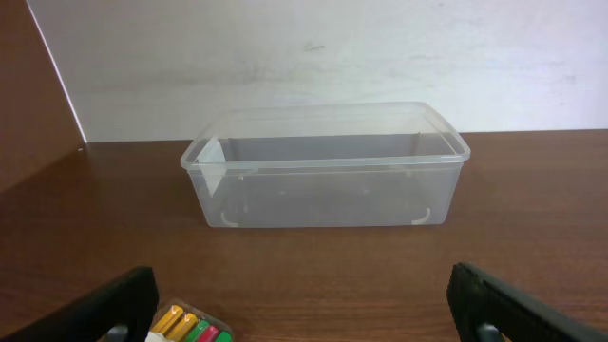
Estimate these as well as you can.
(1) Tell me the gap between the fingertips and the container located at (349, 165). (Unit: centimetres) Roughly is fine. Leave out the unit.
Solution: 24
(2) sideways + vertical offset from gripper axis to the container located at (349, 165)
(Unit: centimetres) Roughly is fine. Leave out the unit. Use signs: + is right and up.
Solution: (5, -7)
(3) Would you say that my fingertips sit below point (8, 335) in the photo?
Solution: no
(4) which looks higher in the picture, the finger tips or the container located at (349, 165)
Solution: the container located at (349, 165)
